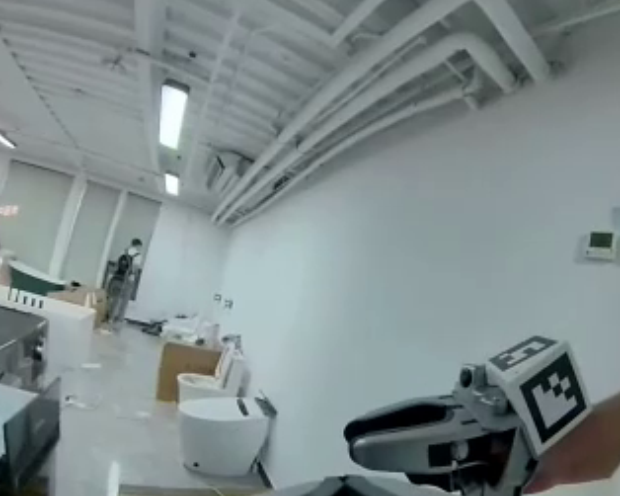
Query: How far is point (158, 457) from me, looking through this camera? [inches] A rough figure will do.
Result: about 67 in
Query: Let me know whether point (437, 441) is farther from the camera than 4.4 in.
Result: yes
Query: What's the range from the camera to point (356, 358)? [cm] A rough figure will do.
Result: about 143 cm
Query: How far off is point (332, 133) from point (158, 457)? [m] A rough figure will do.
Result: about 2.66 m
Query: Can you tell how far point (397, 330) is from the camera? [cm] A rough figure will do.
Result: about 125 cm
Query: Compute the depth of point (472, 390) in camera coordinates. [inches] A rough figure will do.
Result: about 8 in
